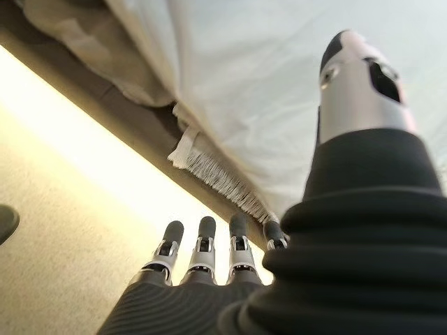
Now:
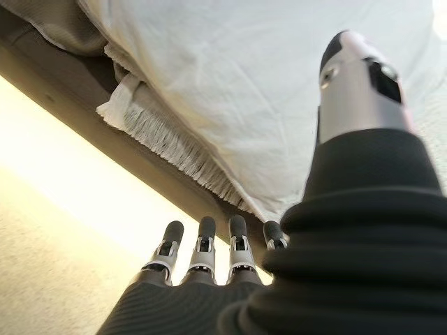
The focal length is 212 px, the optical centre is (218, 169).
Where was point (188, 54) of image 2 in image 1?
[241, 124]
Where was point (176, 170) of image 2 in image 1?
[224, 198]
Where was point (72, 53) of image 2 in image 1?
[145, 106]
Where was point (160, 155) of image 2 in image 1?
[213, 186]
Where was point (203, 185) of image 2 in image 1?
[246, 210]
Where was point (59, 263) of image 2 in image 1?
[133, 257]
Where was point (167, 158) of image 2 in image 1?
[218, 189]
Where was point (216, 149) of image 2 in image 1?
[259, 189]
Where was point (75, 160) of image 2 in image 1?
[139, 174]
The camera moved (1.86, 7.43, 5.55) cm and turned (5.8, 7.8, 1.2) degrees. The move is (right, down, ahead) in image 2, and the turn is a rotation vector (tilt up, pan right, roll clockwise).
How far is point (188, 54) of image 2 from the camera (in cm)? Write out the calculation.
In image 1: (241, 124)
Lens distortion: small
With the camera's turn undone = (241, 124) rotated by (-5.8, -7.8, -1.2) degrees = (211, 146)
Shift in y = 146 - 54 = 92 px
Pixels from centre = 146 - 169 = -23 px
Depth = (focal length * move down - pixels from centre * move ahead) / shift = (212 * 7.43 - (-23) * 5.55) / 92 = (1575.16 - (-127.65)) / 92 = 1702.81 / 92 = 18.5 cm
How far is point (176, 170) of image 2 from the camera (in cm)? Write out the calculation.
In image 1: (224, 198)
Lens distortion: small
With the camera's turn undone = (224, 198) rotated by (-5.8, -7.8, -1.2) degrees = (196, 221)
Shift in y = 221 - 170 = 51 px
Pixels from centre = 221 - 169 = 52 px
Depth = (focal length * move down - pixels from centre * move ahead) / shift = (212 * 7.43 - 52 * 5.55) / 51 = (1575.16 - 288.6) / 51 = 1286.56 / 51 = 25.2 cm
